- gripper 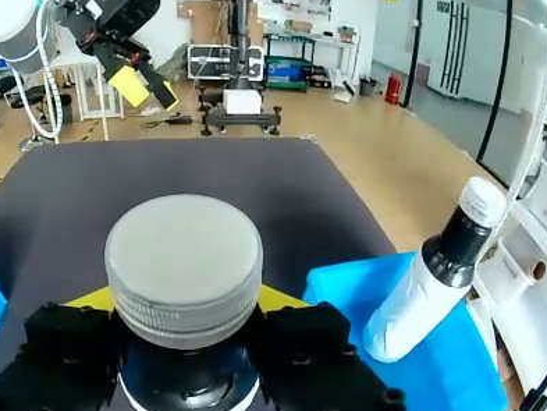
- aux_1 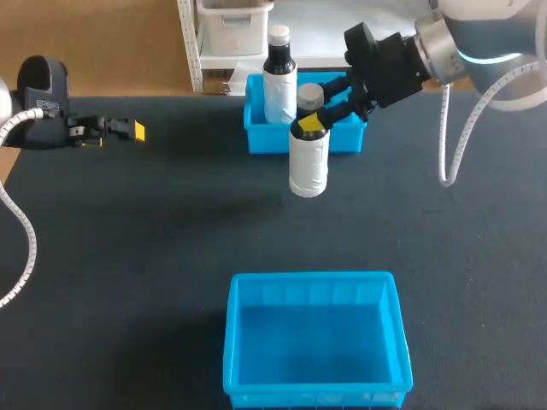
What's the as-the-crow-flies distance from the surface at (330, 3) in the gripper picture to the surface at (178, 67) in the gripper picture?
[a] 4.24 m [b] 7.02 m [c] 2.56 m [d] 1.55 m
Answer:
c
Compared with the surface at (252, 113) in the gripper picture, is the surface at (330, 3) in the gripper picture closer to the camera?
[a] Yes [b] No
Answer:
b
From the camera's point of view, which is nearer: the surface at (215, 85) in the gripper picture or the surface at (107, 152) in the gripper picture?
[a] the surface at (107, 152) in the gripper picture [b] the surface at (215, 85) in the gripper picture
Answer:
a
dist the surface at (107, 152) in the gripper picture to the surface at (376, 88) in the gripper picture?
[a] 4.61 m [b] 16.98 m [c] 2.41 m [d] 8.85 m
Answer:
a
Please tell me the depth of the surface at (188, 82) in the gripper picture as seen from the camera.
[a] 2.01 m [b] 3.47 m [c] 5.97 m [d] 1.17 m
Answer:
b
